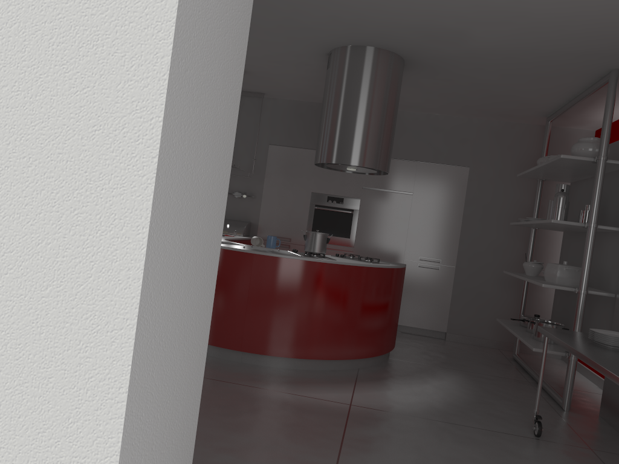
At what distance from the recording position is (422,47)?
411 centimetres

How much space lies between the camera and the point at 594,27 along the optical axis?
334 centimetres

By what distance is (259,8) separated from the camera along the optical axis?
3.76m

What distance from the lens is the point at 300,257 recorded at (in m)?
4.13

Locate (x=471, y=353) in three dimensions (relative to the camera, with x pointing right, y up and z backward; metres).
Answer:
(1.72, -1.29, -5.69)

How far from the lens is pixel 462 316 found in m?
6.23

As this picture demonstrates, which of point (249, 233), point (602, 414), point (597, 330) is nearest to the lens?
point (597, 330)

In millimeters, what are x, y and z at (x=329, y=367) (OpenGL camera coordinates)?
(163, -1085, -4303)

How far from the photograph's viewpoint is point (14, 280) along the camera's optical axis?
70 cm

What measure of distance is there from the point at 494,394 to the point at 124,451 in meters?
4.06

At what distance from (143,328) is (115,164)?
0.21 metres

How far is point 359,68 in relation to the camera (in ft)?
14.0

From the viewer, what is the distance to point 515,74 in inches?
175

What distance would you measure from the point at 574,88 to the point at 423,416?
10.1ft

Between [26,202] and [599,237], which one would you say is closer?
[26,202]

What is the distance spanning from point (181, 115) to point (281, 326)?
11.6 ft

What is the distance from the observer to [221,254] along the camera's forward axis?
13.8ft

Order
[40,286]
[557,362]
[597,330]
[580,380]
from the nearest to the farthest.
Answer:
[40,286] < [597,330] < [580,380] < [557,362]

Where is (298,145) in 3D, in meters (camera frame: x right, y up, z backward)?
(-0.13, 1.05, -6.51)

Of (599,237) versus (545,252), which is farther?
(545,252)

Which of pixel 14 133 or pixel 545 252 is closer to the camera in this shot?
pixel 14 133

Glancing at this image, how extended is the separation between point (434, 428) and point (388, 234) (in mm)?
3272

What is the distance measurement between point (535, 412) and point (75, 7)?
3.61m
